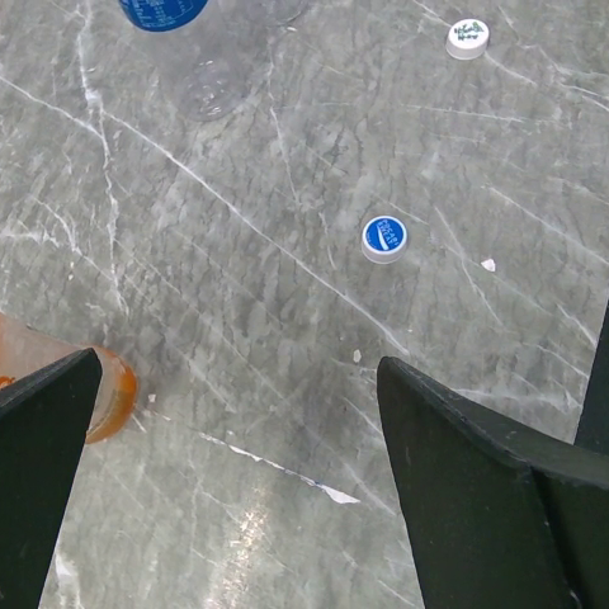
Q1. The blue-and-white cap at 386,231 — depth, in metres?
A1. 0.33 m, roughly.

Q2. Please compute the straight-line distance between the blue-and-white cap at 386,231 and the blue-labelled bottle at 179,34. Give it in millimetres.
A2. Roughly 192 mm in a straight line.

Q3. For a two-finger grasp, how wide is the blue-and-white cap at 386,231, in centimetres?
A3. I'd say 3 cm.

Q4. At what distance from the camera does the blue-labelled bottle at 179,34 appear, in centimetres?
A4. Maybe 33 cm.

